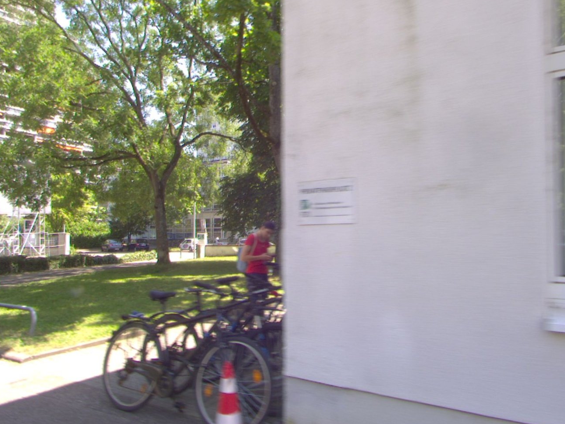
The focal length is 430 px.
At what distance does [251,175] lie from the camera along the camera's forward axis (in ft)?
70.9

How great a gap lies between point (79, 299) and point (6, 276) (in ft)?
28.6

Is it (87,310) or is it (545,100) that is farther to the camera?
(87,310)

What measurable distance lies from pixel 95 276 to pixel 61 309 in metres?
7.35

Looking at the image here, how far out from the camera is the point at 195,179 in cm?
2502

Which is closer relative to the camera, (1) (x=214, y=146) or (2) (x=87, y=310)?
(2) (x=87, y=310)

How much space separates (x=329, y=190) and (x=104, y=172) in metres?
19.9

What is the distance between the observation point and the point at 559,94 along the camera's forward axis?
242 cm

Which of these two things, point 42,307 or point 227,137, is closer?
point 42,307

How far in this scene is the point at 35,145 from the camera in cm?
1574

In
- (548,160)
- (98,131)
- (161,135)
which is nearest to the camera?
(548,160)

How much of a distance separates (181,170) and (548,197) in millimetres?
23741

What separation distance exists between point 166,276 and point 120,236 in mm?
48149

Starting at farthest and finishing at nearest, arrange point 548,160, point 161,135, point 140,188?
point 161,135, point 140,188, point 548,160

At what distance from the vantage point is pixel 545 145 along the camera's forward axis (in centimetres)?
217

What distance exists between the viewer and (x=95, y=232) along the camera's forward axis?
5913cm

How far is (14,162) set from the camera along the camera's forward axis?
15680 mm

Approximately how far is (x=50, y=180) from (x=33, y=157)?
135 centimetres

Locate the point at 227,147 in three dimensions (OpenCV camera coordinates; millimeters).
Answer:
(-3052, -3415, 24205)

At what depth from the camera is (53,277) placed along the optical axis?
15448 mm

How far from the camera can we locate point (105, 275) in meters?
15.9

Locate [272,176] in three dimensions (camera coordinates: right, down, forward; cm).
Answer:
(-48, -161, 2056)

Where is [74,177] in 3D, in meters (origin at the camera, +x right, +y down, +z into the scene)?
(-9.40, -1.50, 19.78)
